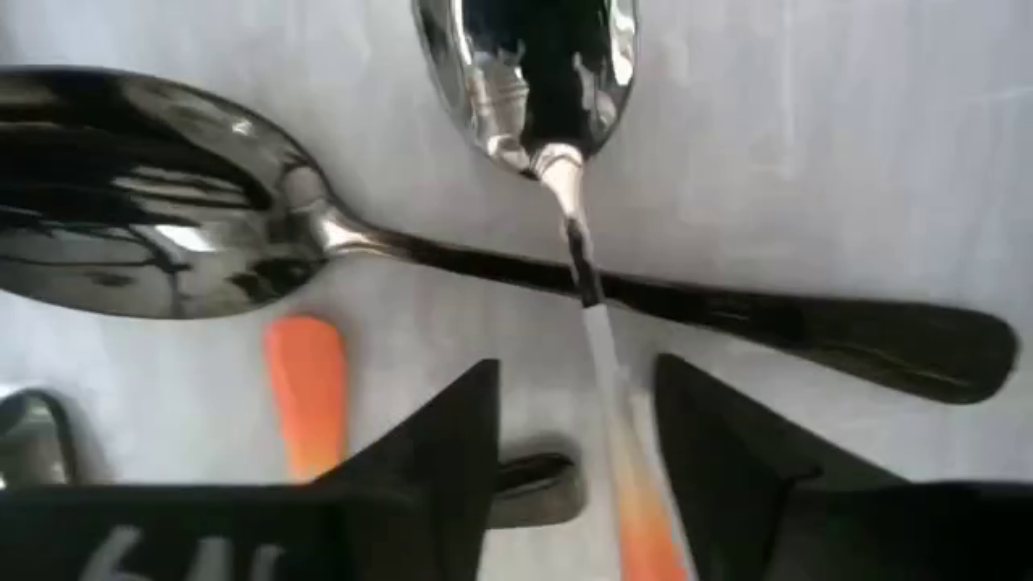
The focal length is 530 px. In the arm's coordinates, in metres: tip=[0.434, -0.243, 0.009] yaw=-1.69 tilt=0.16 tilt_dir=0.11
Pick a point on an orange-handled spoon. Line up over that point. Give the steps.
Orange-handled spoon: at (601, 346)
Spot straight below the gripper: (569, 375)
Offset right in the picture ≈ 0.006 m
Offset up in the picture ≈ 0.008 m
Picture right, in the arm's axes = (cos(yaw), sin(yaw)) = (cos(-1.69), sin(-1.69)) = (-0.119, -0.993)
Picture up, in the arm's axes = (-sin(yaw), cos(yaw)) = (0.993, -0.119)
Move = offset right * picture right + offset up * picture up = 0.006 * (-0.119, -0.993) + 0.008 * (0.993, -0.119) = (0.007, -0.007) m
Goal = tip + move = (0.434, -0.243) + (0.007, -0.007) = (0.441, -0.250) m
Length of the move = sqrt(0.007^2 + (-0.007)^2) = 0.010 m
Lined up already (within 0.02 m)? 0.010 < 0.02, so yes
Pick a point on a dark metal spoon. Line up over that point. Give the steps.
Dark metal spoon: at (486, 260)
Spot straight below the gripper: (569, 375)
Offset right in the picture ≈ -0.018 m
Offset up in the picture ≈ 0.025 m
Picture right, in the arm's axes = (cos(yaw), sin(yaw)) = (cos(-1.69), sin(-1.69)) = (-0.119, -0.993)
Picture up, in the arm's axes = (-sin(yaw), cos(yaw)) = (0.993, -0.119)
Move = offset right * picture right + offset up * picture up = -0.018 * (-0.119, -0.993) + 0.025 * (0.993, -0.119) = (0.027, 0.015) m
Goal = tip + move = (0.434, -0.243) + (0.027, 0.015) = (0.461, -0.228) m
Length of the move = sqrt(0.027^2 + 0.015^2) = 0.031 m
Lined up already (within 0.02 m)? 0.031 >= 0.02, so no
